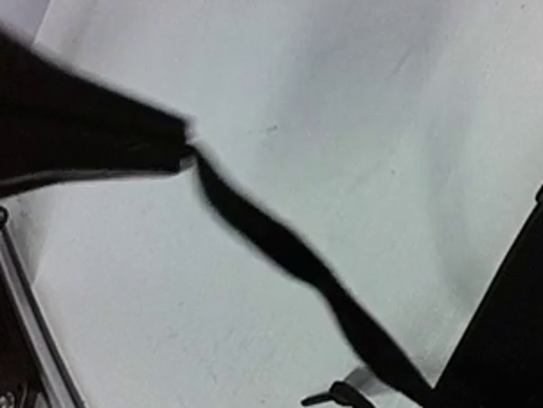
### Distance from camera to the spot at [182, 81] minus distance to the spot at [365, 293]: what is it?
0.108 meters

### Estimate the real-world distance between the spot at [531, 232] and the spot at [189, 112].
0.207 meters

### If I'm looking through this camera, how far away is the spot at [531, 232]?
0.142 meters

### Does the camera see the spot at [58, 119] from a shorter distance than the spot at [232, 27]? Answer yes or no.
yes

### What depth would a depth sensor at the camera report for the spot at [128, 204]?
0.345 meters

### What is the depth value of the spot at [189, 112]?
0.312 meters

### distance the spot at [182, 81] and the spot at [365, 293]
0.165 meters

